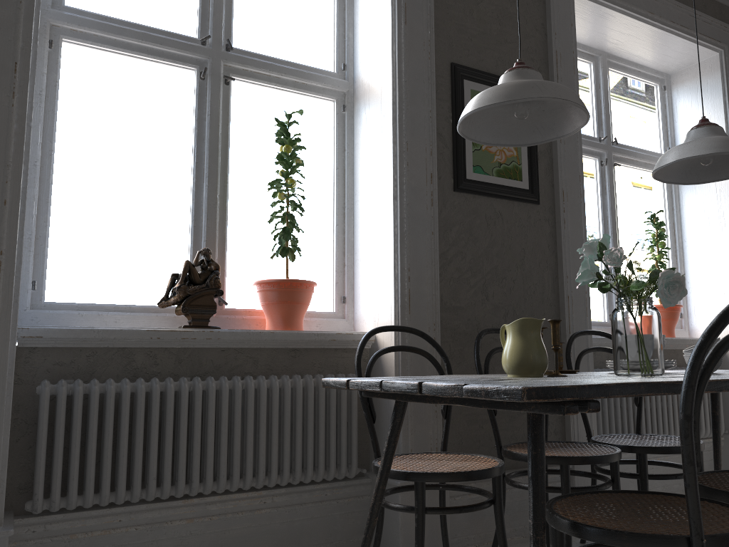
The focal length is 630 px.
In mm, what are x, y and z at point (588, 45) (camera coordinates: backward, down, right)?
(-4022, -1455, 1254)

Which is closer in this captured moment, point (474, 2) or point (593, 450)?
point (593, 450)

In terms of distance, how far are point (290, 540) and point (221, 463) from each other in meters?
0.46

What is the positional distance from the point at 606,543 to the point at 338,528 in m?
1.59

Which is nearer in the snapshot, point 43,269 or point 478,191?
point 43,269

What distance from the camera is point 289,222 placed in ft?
8.80

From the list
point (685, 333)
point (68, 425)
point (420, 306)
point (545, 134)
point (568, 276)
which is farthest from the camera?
point (685, 333)

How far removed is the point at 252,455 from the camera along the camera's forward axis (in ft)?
7.74

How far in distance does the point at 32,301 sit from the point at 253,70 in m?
1.34

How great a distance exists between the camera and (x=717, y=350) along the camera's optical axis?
1167mm

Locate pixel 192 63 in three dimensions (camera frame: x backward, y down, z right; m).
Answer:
(-2.72, -0.91, -0.86)

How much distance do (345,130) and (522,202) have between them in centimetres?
93

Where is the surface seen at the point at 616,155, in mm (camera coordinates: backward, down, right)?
(-4083, -763, 1458)

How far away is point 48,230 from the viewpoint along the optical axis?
2359 mm

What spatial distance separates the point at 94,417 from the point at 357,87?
6.13 ft

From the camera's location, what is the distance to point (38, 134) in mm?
2355

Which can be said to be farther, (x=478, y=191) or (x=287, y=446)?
(x=478, y=191)

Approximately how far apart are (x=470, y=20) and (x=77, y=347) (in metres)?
2.26

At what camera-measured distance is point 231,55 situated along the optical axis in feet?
9.15

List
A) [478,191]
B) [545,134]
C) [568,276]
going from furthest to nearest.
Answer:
[568,276] > [478,191] > [545,134]

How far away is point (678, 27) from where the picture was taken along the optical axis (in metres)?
3.90

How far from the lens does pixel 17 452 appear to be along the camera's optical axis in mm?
2071

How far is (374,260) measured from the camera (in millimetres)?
2799
